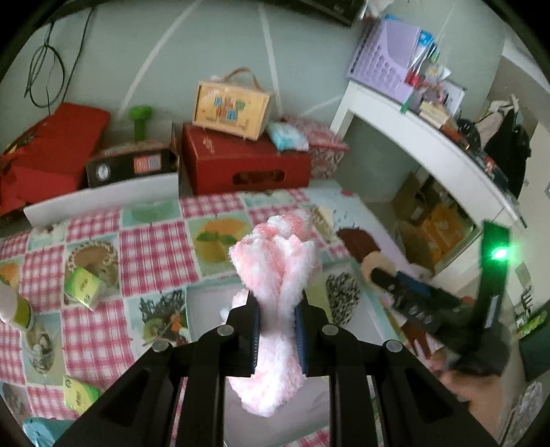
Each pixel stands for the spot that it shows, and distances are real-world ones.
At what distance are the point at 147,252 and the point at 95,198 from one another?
0.591ft

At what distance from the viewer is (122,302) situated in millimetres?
228

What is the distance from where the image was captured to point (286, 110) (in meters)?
0.66

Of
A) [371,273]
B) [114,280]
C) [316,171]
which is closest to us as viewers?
[371,273]

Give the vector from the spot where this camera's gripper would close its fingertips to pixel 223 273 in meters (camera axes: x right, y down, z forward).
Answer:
(-0.076, 0.020, 0.179)

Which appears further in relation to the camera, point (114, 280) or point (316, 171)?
point (316, 171)

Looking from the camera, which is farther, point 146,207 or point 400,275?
point 146,207

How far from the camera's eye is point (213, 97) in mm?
443

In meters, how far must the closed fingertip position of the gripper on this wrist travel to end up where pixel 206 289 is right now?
0.17

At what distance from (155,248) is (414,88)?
755 millimetres

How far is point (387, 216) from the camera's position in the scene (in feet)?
4.70

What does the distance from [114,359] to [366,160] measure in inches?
51.02

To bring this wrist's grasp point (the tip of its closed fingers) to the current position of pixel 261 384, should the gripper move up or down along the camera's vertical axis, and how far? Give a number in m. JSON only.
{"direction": "down", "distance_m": 0.045}

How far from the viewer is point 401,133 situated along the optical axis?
0.48m

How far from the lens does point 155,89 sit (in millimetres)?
423

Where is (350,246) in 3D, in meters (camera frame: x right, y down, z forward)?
(0.159, 0.021, 0.421)

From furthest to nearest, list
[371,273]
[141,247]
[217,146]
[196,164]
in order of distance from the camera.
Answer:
1. [217,146]
2. [196,164]
3. [141,247]
4. [371,273]

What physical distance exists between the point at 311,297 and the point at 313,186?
46.8 centimetres

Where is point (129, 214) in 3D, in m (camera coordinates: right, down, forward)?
(-0.262, -0.041, 0.315)

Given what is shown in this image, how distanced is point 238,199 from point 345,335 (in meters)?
0.38

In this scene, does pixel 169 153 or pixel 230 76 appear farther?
pixel 230 76

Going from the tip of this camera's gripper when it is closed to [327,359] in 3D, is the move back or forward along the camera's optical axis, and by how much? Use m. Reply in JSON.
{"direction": "back", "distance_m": 0.063}

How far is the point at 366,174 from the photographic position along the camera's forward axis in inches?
46.03

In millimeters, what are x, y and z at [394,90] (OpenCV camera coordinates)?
(367, -447, 453)

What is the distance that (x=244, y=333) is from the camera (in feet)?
0.26

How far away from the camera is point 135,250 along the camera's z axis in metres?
0.28

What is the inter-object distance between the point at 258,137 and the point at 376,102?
0.41 m
